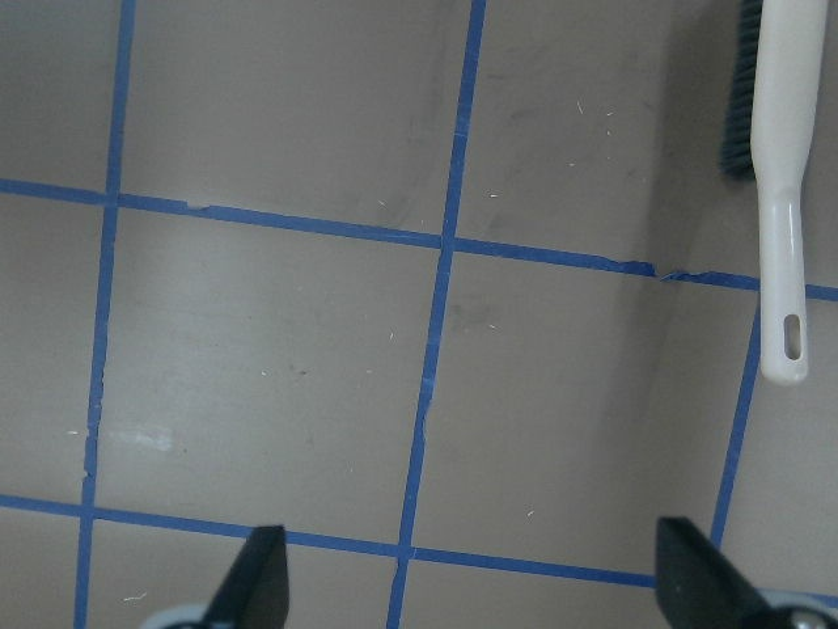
How far is it, along the gripper's heading, from the fingertips to the brush located at <786, 159>?
0.241 metres
The brush located at <786, 159> — how much sideways and how much up or down to line up?
Right 0.217 metres; up 0.134 metres
